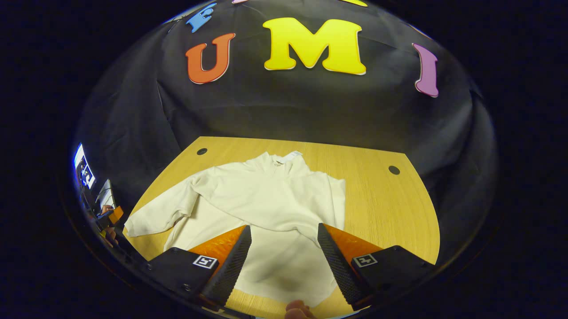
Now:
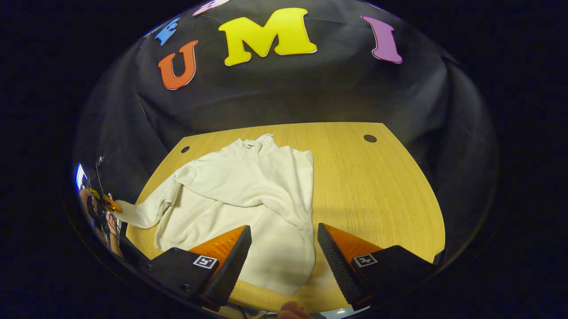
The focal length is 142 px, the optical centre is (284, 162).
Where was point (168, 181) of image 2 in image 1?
[182, 186]
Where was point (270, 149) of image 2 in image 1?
[302, 172]
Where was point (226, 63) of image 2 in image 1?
[266, 66]
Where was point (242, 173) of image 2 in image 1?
[272, 193]
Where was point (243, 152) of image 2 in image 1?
[271, 169]
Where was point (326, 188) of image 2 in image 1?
[355, 218]
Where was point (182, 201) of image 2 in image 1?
[199, 213]
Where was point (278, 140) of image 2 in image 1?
[307, 161]
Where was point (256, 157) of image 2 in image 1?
[287, 178]
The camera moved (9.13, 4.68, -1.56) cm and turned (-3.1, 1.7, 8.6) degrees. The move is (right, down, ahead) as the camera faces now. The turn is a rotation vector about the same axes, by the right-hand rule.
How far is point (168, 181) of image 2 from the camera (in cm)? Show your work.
In image 1: (182, 186)
Lens distortion: too large to triangulate
Depth ≈ 42.0 cm
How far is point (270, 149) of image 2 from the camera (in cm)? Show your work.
In image 1: (302, 172)
Lens distortion: small
Without the rotation = (302, 172) rotated by (3.1, -1.7, -8.6) degrees = (298, 162)
Parallax in x = 298 − 270 = 28 px
Pixels from centre = 298 − 284 = 14 px
Depth = (focal length × move right − pixels from centre × move ahead) / parallax = (142 × 9.13 − 14 × (-1.56)) / 28 = (1296.46 − (-21.84)) / 28 = 1318.3 / 28 = 47.1 cm
